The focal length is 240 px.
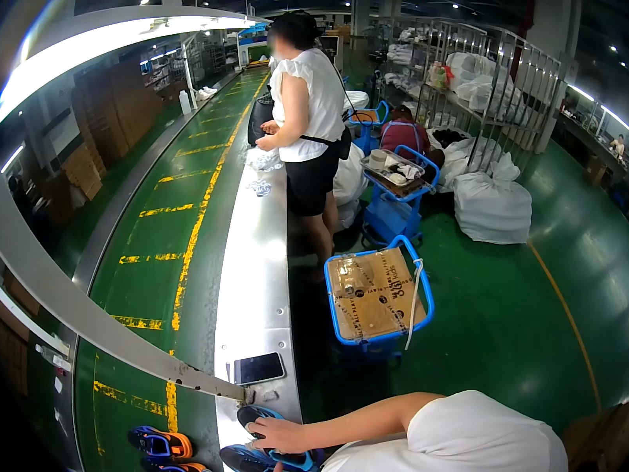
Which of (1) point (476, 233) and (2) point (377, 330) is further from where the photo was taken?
(1) point (476, 233)

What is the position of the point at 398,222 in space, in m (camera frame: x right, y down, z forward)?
(0.546, -0.090, 1.513)

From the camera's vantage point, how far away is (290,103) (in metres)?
0.811

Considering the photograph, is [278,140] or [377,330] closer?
[377,330]

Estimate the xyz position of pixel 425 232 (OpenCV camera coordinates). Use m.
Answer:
(0.905, -0.023, 1.833)

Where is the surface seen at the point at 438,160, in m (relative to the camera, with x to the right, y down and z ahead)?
(1.000, -0.621, 1.733)

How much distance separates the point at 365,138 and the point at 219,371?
1955 millimetres

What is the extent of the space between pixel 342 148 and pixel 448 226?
127.2 cm

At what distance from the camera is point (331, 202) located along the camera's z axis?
139.9 centimetres

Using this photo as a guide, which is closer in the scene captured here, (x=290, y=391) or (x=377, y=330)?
(x=290, y=391)

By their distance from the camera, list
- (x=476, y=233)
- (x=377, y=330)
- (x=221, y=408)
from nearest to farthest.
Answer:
(x=221, y=408) → (x=377, y=330) → (x=476, y=233)

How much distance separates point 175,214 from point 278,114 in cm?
67.0

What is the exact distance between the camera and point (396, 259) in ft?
3.056

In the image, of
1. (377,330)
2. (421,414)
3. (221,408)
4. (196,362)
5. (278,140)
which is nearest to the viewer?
(421,414)

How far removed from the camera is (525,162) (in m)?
1.648

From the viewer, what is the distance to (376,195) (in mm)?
1653

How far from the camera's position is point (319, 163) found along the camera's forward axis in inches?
40.36

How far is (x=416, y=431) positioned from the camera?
192 millimetres

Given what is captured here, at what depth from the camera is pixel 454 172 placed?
166.9 centimetres

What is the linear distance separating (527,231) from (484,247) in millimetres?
443

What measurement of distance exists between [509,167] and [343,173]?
4.185ft

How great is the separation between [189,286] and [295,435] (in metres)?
0.635

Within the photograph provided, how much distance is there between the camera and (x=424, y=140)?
1722 mm
